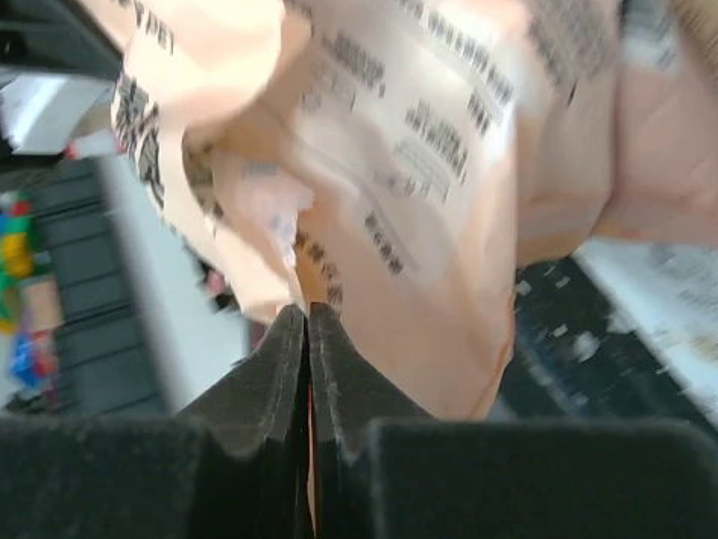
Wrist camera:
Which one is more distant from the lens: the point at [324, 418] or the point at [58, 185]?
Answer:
point at [58, 185]
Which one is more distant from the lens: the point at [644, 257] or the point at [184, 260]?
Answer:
point at [184, 260]
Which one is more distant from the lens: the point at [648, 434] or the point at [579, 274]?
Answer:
point at [579, 274]
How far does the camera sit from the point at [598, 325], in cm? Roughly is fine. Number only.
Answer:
28
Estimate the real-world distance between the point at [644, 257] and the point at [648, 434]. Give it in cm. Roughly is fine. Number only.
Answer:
22
